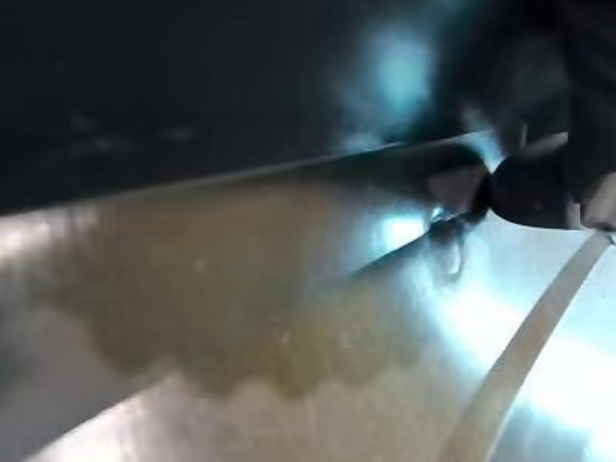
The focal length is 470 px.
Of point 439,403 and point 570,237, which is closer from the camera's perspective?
point 439,403

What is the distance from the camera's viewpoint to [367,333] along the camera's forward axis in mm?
87

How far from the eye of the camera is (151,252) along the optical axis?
67 millimetres

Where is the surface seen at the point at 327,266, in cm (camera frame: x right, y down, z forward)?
(0.4, 0.7, 8.4)

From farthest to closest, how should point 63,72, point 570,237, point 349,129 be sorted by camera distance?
point 570,237 → point 349,129 → point 63,72

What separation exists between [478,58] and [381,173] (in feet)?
0.096

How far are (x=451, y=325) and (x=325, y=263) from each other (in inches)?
1.35

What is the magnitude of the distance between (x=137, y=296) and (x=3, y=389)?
1.8cm

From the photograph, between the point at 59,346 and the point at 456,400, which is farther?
the point at 456,400

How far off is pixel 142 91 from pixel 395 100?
0.038m

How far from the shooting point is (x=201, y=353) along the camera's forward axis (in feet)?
0.228

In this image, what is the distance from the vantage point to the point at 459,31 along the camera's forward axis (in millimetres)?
62

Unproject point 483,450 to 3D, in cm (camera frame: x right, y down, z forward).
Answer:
(3.4, 4.3, 8.9)

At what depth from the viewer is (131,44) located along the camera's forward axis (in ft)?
0.162

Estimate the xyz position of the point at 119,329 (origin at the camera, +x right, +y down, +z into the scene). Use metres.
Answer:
(-0.025, 0.013, 0.064)

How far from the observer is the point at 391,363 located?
8.8 centimetres

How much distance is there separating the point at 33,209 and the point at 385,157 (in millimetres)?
60

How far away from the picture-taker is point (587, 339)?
120 mm

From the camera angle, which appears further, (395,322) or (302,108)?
(395,322)

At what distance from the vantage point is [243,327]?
74 millimetres

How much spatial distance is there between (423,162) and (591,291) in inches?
2.80

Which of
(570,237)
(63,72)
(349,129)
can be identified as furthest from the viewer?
(570,237)

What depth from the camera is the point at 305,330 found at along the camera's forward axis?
8.0cm
